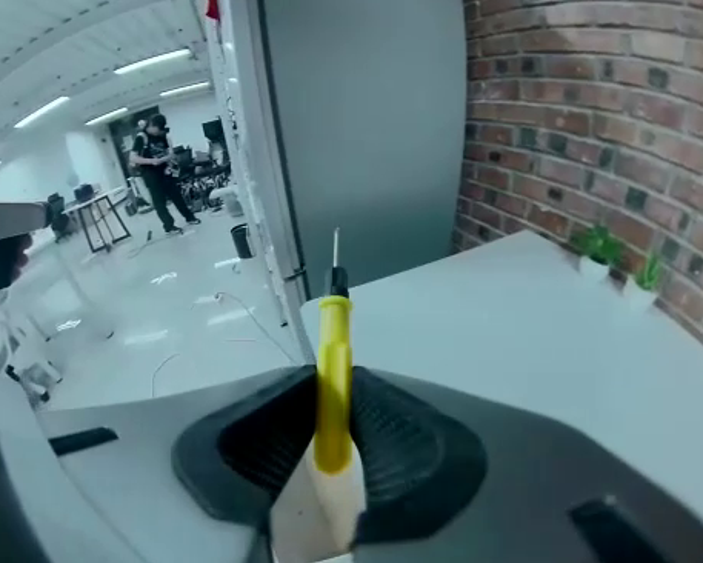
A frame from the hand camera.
Point <499, 288> is less than 0.2 meters from camera, true? Answer yes or no. -> no
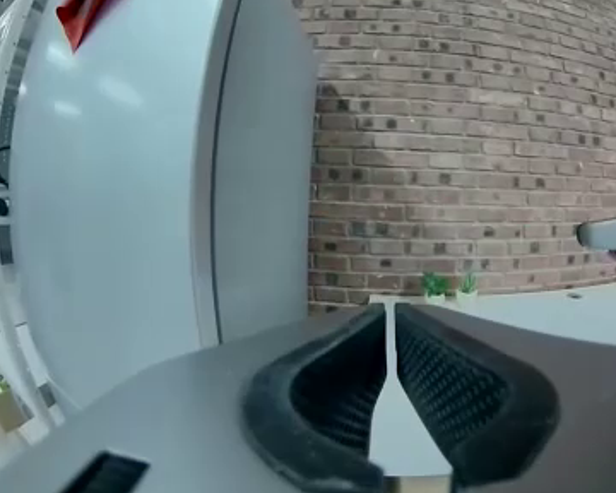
Point <370, 26> is less than 0.31 meters from camera, true? Answer yes or no. -> no
